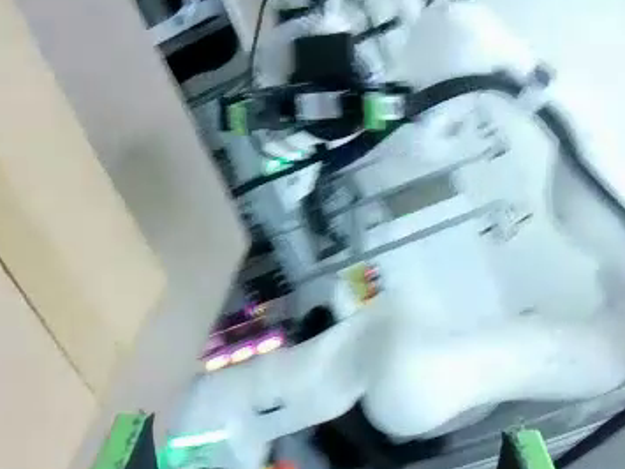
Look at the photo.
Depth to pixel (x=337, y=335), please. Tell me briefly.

About 0.80 metres from the camera.

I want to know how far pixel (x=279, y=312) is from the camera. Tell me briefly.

2.27 metres from the camera.

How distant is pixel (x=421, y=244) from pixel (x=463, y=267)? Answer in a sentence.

I'd say 0.15 metres.

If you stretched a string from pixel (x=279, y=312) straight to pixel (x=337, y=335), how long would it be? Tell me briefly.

Looks like 1.48 metres.

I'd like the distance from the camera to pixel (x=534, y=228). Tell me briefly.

Estimated at 3.12 metres.

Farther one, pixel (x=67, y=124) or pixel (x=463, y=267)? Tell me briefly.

Looks like pixel (x=463, y=267).

